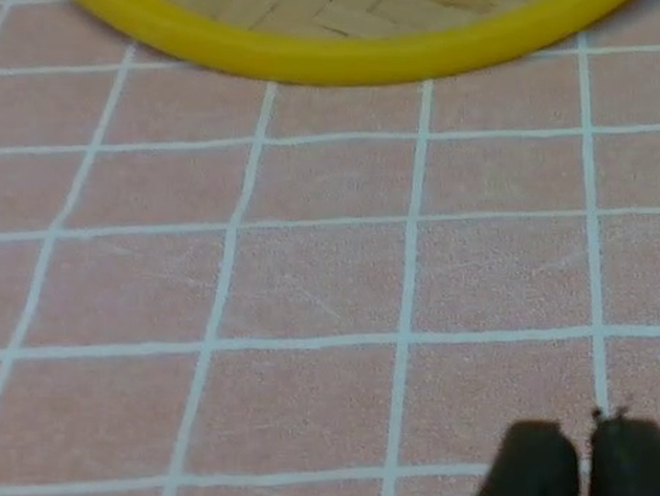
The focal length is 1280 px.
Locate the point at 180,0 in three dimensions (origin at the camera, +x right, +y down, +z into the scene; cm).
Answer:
(-4.6, -7.7, 41.2)

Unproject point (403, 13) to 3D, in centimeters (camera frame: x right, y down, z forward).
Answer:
(2.3, -7.4, 40.3)

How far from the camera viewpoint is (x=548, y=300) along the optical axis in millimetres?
316

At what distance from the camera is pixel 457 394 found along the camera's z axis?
0.982 ft

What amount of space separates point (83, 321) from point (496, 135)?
122 millimetres

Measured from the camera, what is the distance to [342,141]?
1.220ft

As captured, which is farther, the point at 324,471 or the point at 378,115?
the point at 378,115

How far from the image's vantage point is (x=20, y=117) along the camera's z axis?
0.397 m

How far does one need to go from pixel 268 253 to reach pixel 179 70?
9.1 centimetres

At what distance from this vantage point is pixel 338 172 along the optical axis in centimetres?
36.2

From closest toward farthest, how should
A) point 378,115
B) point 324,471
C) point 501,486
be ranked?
point 501,486, point 324,471, point 378,115

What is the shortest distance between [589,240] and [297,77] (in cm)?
11.2

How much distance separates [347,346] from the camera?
1.035 feet

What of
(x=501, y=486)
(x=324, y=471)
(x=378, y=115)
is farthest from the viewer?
(x=378, y=115)

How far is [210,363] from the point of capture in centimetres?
31.8

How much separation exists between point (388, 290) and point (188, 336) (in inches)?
1.95

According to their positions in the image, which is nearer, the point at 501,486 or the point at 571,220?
the point at 501,486

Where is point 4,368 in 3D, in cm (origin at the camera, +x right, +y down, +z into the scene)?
(-7.6, 2.8, 32.6)

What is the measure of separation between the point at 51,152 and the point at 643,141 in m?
0.168

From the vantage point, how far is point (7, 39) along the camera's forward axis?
0.428 metres

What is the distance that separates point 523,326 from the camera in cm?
31.1

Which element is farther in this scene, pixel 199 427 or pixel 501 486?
pixel 199 427
